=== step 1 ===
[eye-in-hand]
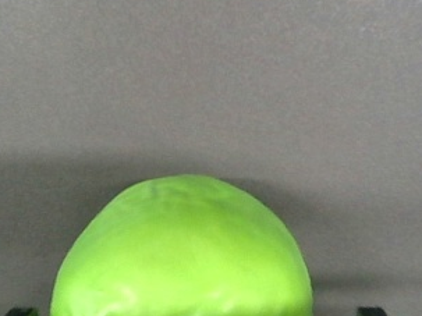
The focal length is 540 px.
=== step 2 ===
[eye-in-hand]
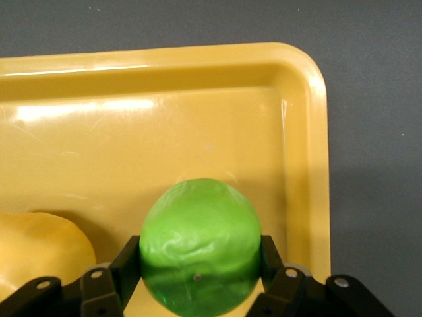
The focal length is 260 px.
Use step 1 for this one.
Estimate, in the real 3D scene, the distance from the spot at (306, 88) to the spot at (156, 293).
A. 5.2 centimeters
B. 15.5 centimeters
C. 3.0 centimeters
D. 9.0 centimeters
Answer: D
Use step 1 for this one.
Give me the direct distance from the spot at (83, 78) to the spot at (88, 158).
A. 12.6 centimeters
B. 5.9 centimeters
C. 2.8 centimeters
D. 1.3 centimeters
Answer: C
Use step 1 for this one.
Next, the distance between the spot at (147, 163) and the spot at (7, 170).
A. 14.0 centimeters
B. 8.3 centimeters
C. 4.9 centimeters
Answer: C
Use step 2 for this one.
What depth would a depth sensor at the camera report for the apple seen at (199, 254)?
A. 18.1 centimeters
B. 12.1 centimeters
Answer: B
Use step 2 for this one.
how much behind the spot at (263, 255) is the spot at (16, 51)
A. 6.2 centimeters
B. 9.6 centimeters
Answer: A
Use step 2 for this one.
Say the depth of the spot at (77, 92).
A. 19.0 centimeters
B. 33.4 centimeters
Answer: A
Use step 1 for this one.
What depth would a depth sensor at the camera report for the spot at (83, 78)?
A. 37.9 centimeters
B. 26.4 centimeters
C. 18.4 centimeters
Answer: C
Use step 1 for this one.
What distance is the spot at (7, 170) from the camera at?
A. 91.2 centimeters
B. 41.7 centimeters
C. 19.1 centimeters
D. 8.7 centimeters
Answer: C
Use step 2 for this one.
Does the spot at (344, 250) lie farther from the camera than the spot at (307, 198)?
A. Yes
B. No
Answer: A
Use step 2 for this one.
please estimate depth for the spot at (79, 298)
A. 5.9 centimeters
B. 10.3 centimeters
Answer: B
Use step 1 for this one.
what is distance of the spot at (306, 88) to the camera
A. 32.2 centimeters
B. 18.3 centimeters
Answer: B
